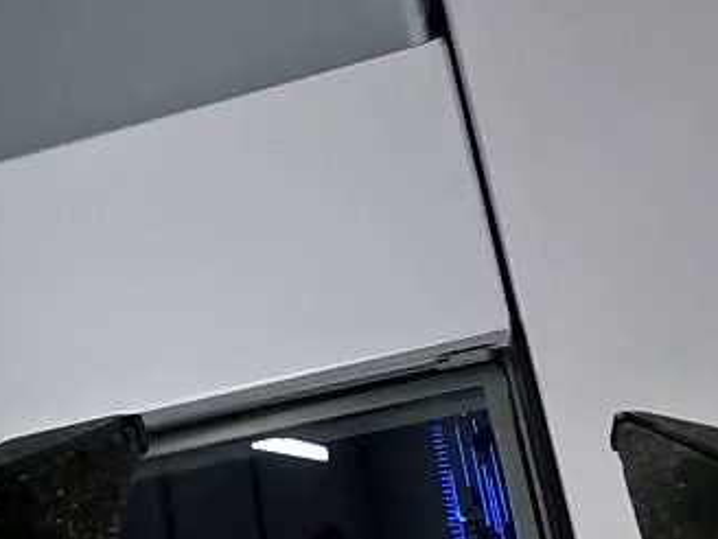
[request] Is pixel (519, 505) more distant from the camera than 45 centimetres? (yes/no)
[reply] yes
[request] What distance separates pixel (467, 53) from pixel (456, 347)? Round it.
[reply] around 35 centimetres
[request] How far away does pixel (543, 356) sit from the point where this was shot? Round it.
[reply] around 72 centimetres
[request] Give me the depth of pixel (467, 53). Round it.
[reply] around 85 centimetres
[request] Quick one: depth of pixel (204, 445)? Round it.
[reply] around 80 centimetres
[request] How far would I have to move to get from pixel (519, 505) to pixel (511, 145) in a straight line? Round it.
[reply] around 41 centimetres
